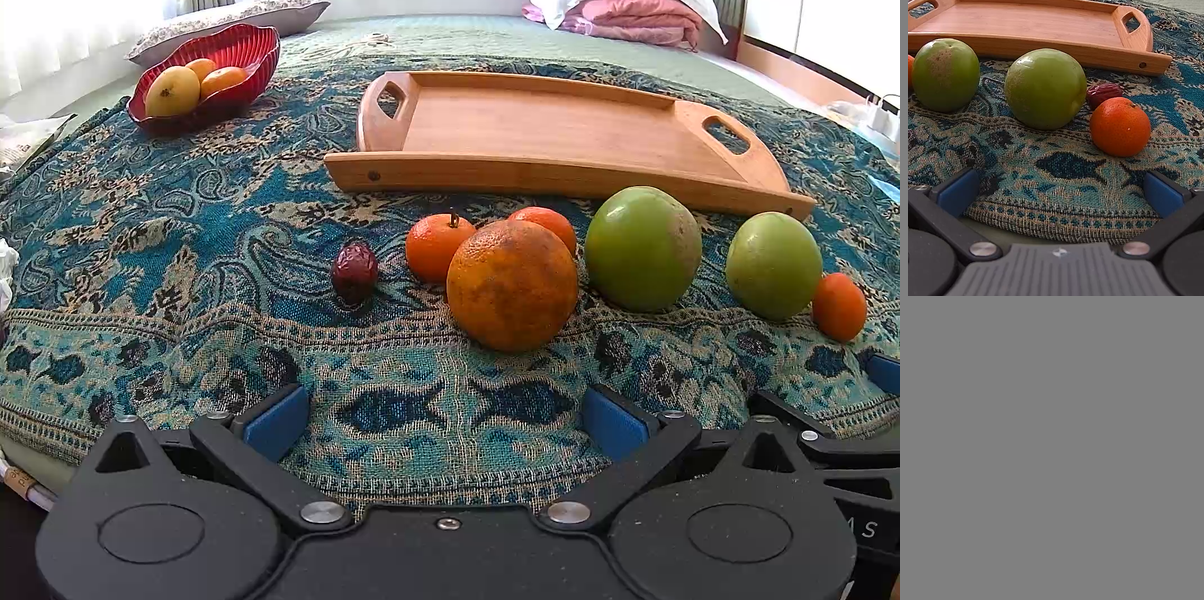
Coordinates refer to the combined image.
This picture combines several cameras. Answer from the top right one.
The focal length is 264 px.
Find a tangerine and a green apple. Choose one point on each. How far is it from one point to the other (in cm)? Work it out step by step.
Tangerine: pixel (1120, 127), depth ≈ 15.9 cm
Green apple: pixel (1045, 88), depth ≈ 16.8 cm
Offset in the image plane ≈ 5.3 cm
Depth offset = 16.8 - 15.9 = 0.9 cm
Total distance = √(offset in the image plane² + depth offset²) = √(5.3² + 0.9²) = 5.4 cm
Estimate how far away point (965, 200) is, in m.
0.110
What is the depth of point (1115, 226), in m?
0.123
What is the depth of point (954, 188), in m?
0.100
